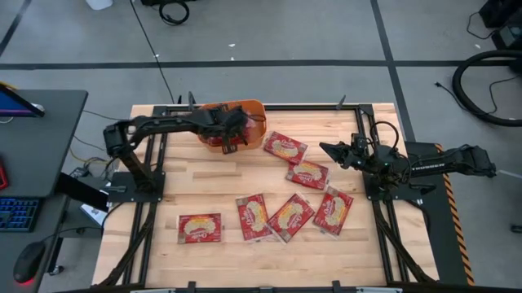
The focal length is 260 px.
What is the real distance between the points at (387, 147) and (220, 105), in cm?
57.7
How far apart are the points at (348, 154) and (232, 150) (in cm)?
40.6
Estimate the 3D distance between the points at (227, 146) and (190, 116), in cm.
22.1
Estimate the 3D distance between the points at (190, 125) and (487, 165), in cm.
87.8
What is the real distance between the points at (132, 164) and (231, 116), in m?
0.34
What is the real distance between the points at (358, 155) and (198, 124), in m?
0.52
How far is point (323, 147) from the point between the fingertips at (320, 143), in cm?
1.9
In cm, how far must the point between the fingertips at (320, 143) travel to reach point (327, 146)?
2.8
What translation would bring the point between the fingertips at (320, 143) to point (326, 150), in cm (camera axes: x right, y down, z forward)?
1.9, 2.2, -1.3
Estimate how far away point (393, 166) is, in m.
0.85
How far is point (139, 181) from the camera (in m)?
0.89
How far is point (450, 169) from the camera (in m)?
0.82
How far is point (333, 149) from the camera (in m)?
0.86
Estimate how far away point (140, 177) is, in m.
0.88
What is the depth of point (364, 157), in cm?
84.6
